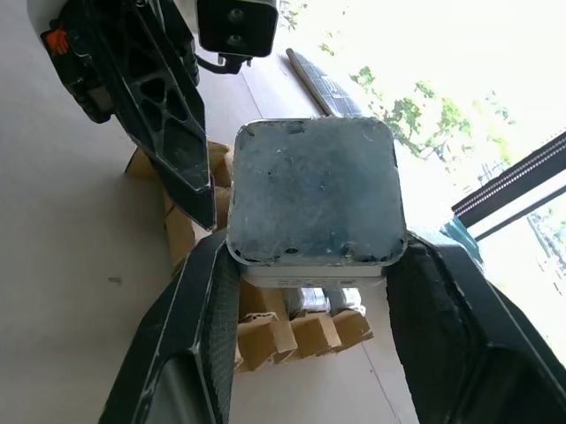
Input: Who's closer to the camera, the point at 263,24 or the point at 421,275?
(A) the point at 421,275
(B) the point at 263,24
Output: A
Input: Say how far the point at 485,231 is from the point at 83,69.
(A) 56.4 cm
(B) 37.3 cm
(C) 85.3 cm
Output: C
Input: closer to camera: the point at 179,167 or the point at 264,329?
(A) the point at 179,167
(B) the point at 264,329
Output: A
Input: In this picture, how far from the camera is the point at 485,231?
(A) 78.2 cm
(B) 156.3 cm
Output: A
Input: How far is the point at 421,275 away from the point at 264,329?
(A) 4.7 cm
(B) 9.0 cm
(C) 32.8 cm
(D) 17.2 cm
Output: D
Input: What is the distance between the camera and the point at 348,238?
(A) 8.4 cm
(B) 5.6 cm
(C) 3.7 cm
(D) 2.5 cm
Output: A
